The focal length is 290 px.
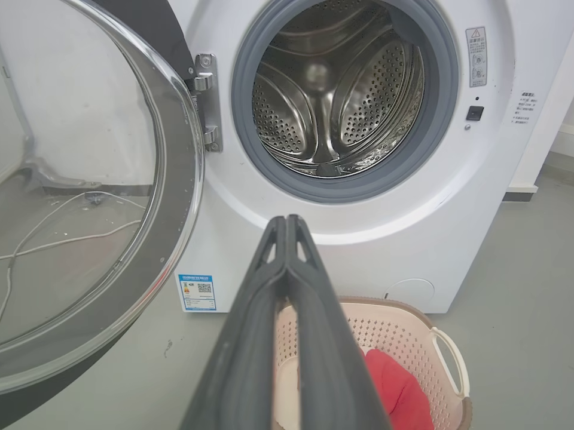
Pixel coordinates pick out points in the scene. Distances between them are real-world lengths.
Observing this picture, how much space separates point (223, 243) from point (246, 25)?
362 mm

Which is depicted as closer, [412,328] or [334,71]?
[412,328]

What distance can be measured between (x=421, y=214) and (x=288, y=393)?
1.303 ft

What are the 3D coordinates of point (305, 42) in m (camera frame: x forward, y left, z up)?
(0.713, -0.047, 0.432)

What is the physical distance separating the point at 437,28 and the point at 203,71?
0.332 meters

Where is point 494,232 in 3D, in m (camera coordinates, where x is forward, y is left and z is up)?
(1.000, -0.726, -0.063)

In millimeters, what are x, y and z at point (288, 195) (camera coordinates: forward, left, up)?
(528, -3, 35)

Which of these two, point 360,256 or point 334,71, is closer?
point 360,256

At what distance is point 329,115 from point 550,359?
2.604 feet

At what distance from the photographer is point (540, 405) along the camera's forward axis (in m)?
0.538

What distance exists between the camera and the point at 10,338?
0.248m

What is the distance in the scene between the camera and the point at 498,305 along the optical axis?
0.744m

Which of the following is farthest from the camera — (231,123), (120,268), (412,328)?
(412,328)

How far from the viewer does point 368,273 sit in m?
0.604

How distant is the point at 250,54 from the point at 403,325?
53.6 centimetres

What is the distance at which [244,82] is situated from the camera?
425 mm

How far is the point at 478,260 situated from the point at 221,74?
885mm

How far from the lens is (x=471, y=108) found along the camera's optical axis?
0.444 m

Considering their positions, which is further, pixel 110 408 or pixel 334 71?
pixel 334 71

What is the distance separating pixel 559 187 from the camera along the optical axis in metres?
1.337

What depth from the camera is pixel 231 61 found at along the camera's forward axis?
1.352 ft

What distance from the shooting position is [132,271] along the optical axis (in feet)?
1.106

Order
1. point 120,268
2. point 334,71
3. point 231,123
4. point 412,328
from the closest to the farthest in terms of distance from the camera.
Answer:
point 120,268 < point 231,123 < point 412,328 < point 334,71
